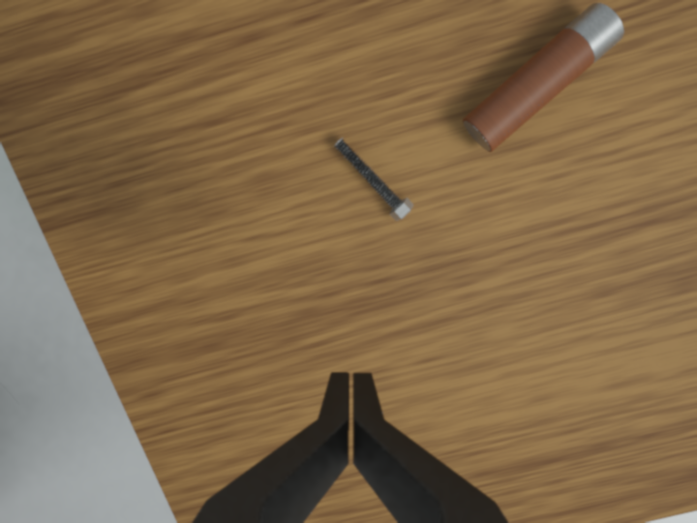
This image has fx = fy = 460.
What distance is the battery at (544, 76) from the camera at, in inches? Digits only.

7.0

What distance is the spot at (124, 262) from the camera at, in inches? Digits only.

8.5

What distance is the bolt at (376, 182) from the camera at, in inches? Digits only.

7.9

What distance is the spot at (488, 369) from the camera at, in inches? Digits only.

9.1

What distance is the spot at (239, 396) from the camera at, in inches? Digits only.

9.2

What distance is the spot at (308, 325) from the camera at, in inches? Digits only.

8.8

